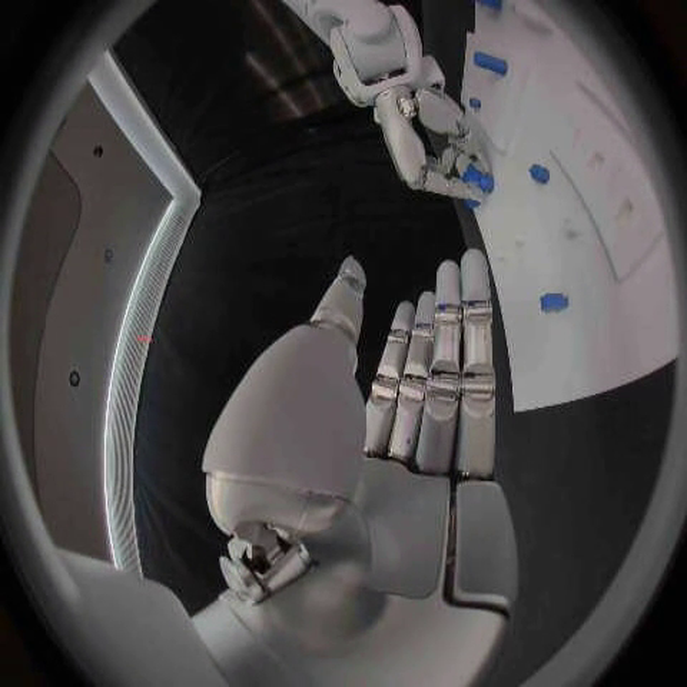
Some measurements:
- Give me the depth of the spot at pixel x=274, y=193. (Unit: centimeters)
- 106.9cm
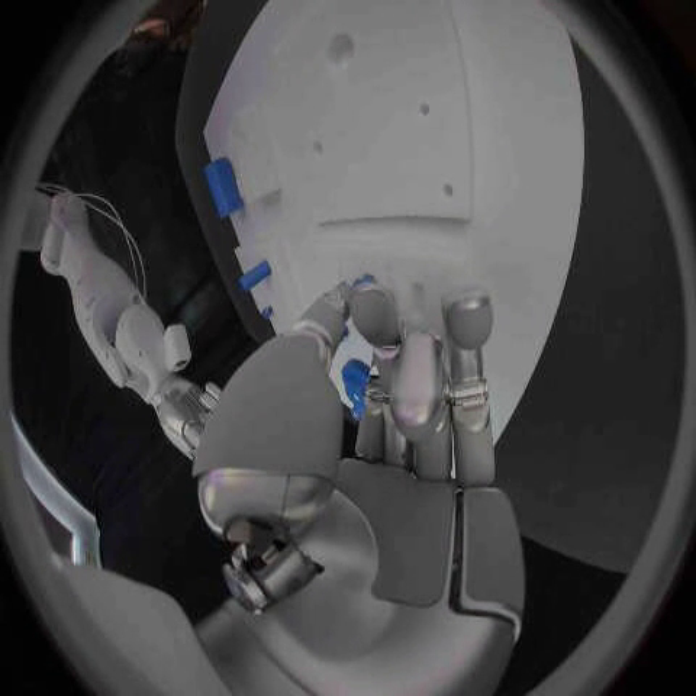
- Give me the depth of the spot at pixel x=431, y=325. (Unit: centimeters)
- 11.6cm
